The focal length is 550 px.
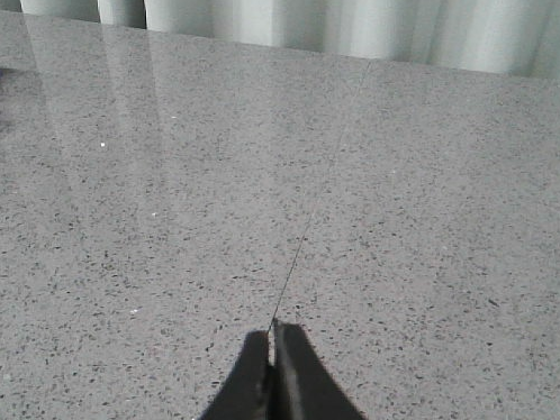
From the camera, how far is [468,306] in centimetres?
33.5

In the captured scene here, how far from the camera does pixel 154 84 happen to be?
0.564 meters

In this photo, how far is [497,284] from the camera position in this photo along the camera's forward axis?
1.154 feet

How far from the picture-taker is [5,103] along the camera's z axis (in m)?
0.519

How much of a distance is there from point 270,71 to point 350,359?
38.4 cm

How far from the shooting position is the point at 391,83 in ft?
1.923

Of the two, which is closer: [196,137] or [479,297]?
[479,297]

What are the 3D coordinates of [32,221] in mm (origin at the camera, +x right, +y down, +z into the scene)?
(-173, 8, 383)

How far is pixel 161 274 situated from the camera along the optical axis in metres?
0.346

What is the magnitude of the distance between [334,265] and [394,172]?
0.414ft

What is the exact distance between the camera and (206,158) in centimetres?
45.7

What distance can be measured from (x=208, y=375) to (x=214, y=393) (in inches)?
0.45

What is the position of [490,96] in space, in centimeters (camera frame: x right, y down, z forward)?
(21.2, -11.5, 56.9)

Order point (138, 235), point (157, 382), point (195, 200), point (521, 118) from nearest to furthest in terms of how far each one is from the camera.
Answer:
1. point (157, 382)
2. point (138, 235)
3. point (195, 200)
4. point (521, 118)

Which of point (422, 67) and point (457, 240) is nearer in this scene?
point (457, 240)

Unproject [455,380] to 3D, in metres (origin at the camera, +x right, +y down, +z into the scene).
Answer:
(0.092, 0.089, 0.293)

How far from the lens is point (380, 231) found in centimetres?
38.9

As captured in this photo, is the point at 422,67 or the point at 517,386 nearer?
the point at 517,386

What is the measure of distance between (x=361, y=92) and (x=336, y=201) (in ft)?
0.630

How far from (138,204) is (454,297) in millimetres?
226

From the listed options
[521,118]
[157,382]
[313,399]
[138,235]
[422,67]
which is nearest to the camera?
[313,399]

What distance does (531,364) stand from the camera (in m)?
0.304

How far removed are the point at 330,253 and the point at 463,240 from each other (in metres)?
0.095
